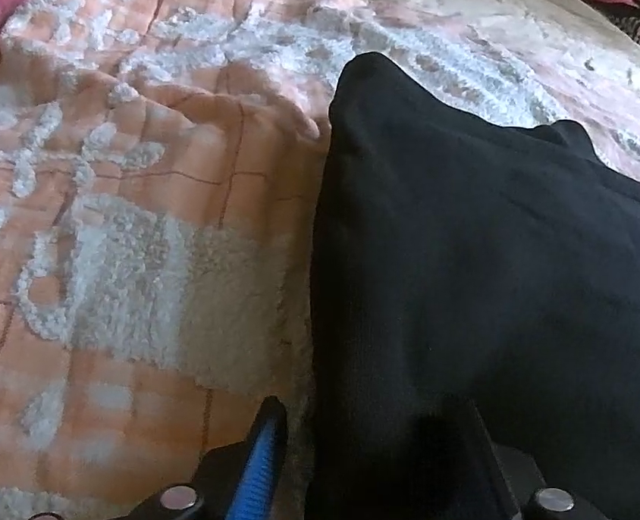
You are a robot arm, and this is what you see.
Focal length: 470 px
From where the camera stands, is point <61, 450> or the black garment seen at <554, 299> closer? point <61, 450>
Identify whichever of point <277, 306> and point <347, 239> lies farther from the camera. point <277, 306>
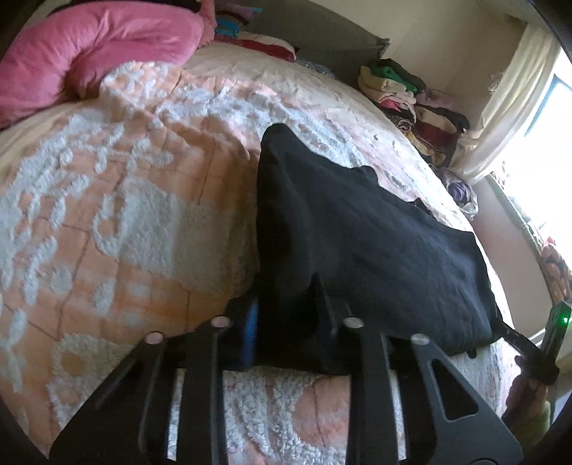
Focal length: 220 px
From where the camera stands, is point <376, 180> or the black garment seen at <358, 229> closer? black garment seen at <358, 229>
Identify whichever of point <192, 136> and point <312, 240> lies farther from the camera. point <192, 136>
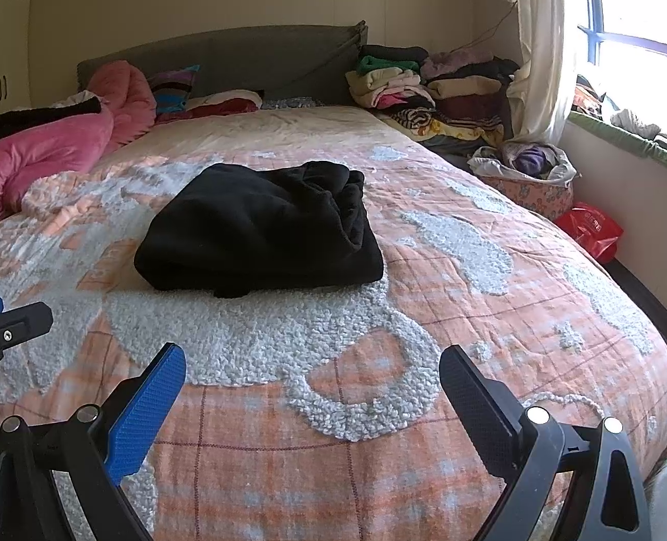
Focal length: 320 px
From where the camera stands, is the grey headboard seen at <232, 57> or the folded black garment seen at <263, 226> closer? folded black garment
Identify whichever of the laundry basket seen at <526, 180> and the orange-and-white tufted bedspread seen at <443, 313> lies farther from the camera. laundry basket
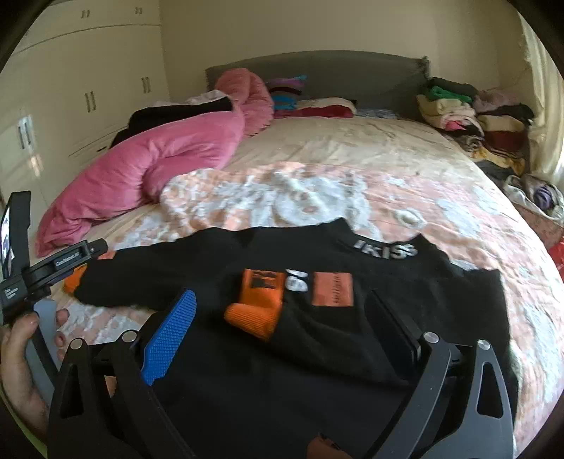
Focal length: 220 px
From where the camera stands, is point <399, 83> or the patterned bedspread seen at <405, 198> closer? patterned bedspread seen at <405, 198>
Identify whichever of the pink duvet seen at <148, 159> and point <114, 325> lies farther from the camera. pink duvet seen at <148, 159>
